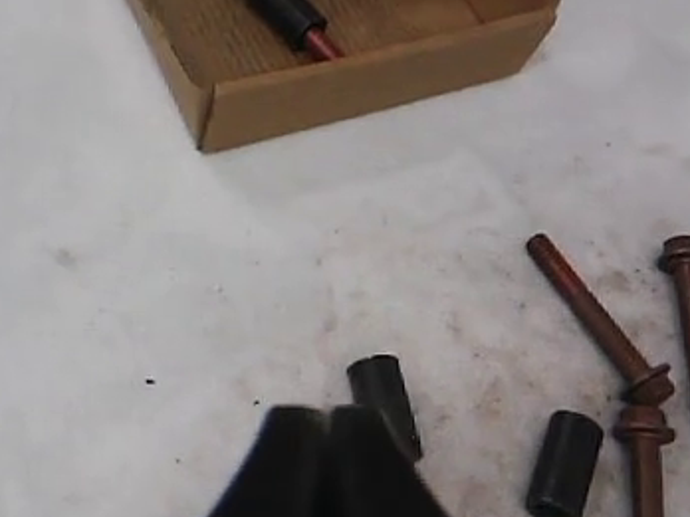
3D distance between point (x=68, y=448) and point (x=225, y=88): 5.1 in
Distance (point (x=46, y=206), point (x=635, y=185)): 9.3 in
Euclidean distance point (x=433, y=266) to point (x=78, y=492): 5.9 in
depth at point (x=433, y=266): 14.4 in
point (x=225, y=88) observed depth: 13.2 in
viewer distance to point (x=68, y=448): 11.8 in
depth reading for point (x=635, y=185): 16.1 in
